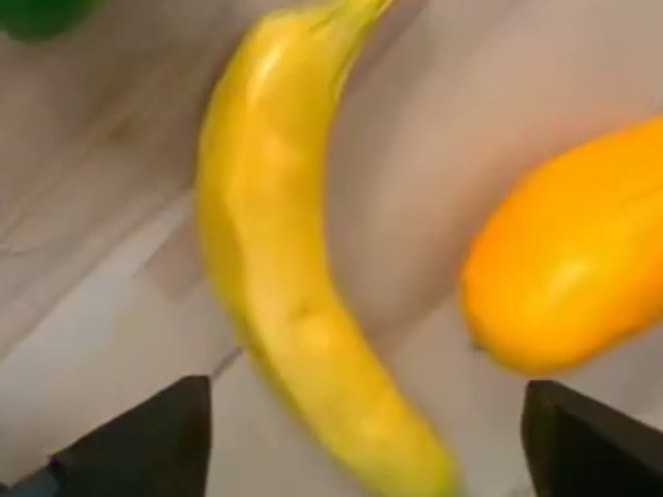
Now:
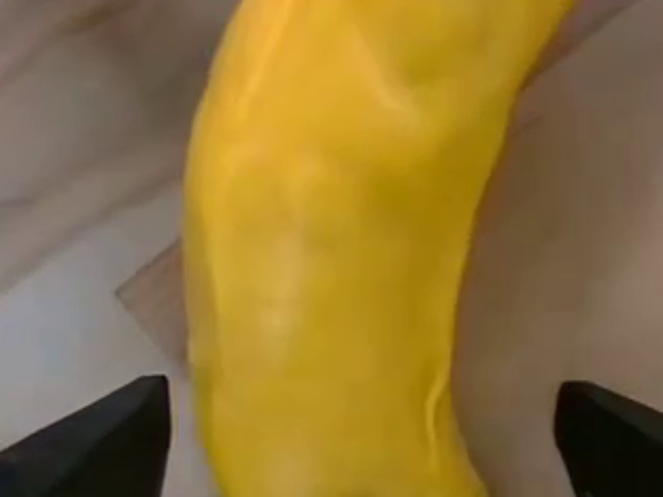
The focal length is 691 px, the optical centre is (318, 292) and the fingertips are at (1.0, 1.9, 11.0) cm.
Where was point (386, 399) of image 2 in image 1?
[309, 274]
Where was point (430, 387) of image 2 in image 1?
[323, 269]
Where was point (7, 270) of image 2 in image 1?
[74, 277]
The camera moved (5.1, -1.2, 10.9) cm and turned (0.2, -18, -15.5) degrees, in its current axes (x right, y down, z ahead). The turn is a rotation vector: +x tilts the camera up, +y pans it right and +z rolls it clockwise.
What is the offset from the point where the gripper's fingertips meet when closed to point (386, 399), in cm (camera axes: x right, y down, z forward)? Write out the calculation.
Same point in image 1: (309, 274)
Lens distortion: small
Corrected for the turn = (309, 274) rotated by (-0.2, 18, 15.5) degrees = (535, 304)
Shift in x = 535 - 386 = 149 px
Pixels from centre = 535 - 318 = 217 px
Depth = (focal length * move right - pixels from centre * move ahead) / shift = (691 * 5.1 - 217 * 10.9) / 149 = (3524.1 - 2365.3) / 149 = 1158.8 / 149 = 7.8 cm
Right of the camera = (x - centre x) * depth / focal length = (386 - 318) * 7.8 / 691 = 0.8 cm
Down from the camera = (y - centre y) * depth / focal length = (399 - 292) * 7.8 / 691 = 1.2 cm
From the fingertips = (right, down, depth) - fingertips = (0.8, 1.2, 7.8) - (1.0, 1.9, 11.0) = (-0.2, -0.7, -3.2) cm
Between the fingers? maybe
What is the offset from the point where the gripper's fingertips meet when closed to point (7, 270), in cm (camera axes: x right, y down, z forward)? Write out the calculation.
Same point in image 1: (74, 277)
Lens distortion: small
Corrected for the turn = (74, 277) rotated by (-0.2, 18, 15.5) degrees = (310, 247)
Shift in x = 310 - 7 = 303 px
Pixels from centre = 310 - 318 = -8 px
Depth = (focal length * move right - pixels from centre * move ahead) / shift = (691 * 5.1 - (-8) * 10.9) / 303 = (3524.1 - (-87.2)) / 303 = 3611.3 / 303 = 11.9 cm
Right of the camera = (x - centre x) * depth / focal length = (7 - 318) * 11.9 / 691 = -5.4 cm
Down from the camera = (y - centre y) * depth / focal length = (270 - 292) * 11.9 / 691 = -0.4 cm
From the fingertips = (right, down, depth) - fingertips = (-5.4, -0.4, 11.9) - (1.0, 1.9, 11.0) = (-6.4, -2.3, 0.9) cm
Between the fingers? no
